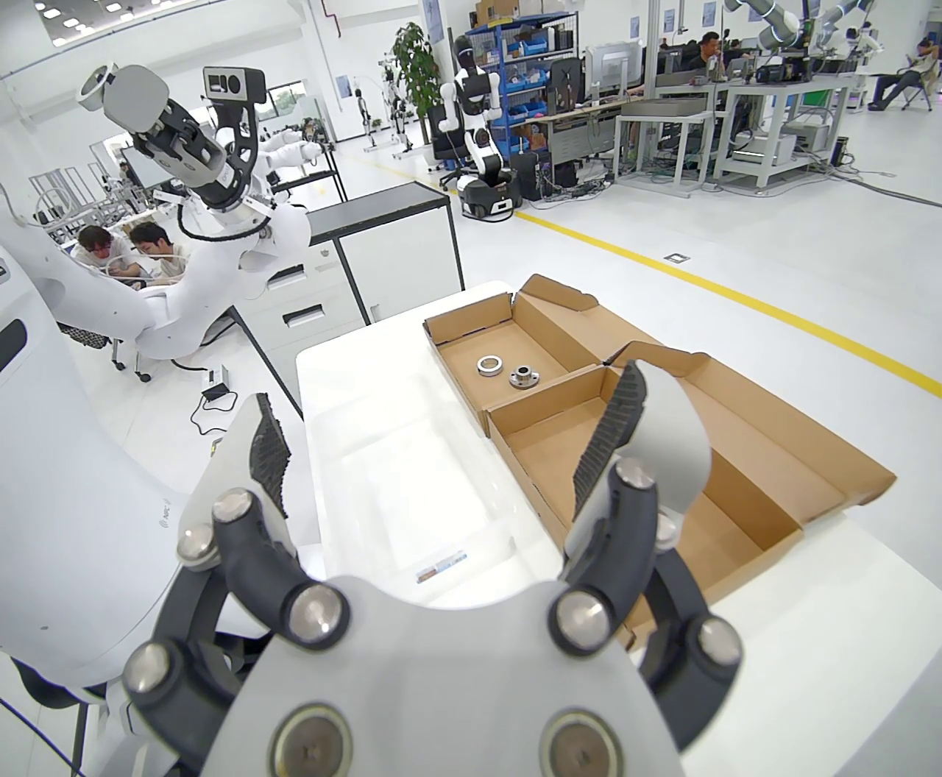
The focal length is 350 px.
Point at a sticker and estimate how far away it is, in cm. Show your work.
Location: (459, 557)
Endpoints: (416, 579), (466, 554)
Apparent span = √((466 − 416)² + (579 − 554)²) = 56 px
Real span ≈ 6.8 cm
Distance from the camera = focal length × real span / apparent span = 350 × 6.8 / 56 = 42.5 cm
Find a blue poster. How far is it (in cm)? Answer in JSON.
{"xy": [436, 23], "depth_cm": 425.1}
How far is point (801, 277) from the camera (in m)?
1.973
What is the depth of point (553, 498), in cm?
47.9
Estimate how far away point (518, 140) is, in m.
4.070
